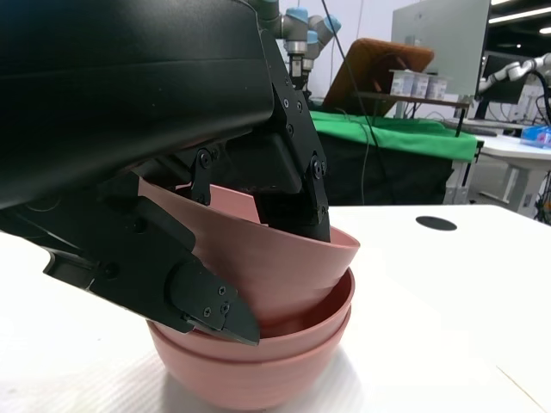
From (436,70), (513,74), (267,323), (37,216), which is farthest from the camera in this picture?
(513,74)

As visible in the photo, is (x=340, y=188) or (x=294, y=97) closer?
(x=294, y=97)

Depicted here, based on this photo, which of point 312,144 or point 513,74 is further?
point 513,74

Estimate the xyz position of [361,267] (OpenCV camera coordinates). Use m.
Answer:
(0.087, 0.065, 0.367)

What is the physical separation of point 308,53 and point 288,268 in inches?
48.62

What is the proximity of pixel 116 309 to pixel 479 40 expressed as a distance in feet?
4.365

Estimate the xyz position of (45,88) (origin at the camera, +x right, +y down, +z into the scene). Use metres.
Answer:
(-0.037, -0.019, 0.053)

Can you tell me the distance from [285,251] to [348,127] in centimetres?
75.6

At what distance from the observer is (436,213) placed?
1.821ft

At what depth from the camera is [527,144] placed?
3.850 feet

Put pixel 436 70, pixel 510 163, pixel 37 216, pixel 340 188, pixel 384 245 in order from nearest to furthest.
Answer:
pixel 37 216, pixel 384 245, pixel 340 188, pixel 510 163, pixel 436 70

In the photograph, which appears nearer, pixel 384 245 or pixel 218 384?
pixel 218 384

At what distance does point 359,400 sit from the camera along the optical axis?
20.4 cm

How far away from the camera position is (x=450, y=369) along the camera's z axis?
0.763 feet

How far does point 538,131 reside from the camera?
115.8 cm

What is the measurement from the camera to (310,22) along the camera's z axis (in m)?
1.252

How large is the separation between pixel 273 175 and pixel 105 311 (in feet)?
0.707

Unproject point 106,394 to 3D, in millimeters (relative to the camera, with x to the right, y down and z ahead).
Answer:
(-101, 109, 196)

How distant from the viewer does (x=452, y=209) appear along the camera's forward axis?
588 millimetres

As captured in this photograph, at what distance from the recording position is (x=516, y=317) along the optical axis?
297mm

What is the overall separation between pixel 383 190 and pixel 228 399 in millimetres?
796

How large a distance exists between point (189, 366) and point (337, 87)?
1.078 m

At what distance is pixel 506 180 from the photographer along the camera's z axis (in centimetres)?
297.1
